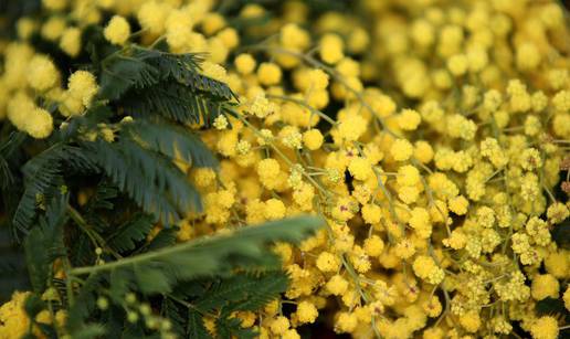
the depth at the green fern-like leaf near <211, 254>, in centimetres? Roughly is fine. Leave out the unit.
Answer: 22
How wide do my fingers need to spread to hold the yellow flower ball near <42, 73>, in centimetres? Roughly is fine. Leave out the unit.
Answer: 1
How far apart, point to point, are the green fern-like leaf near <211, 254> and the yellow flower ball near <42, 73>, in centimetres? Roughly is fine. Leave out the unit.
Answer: 9
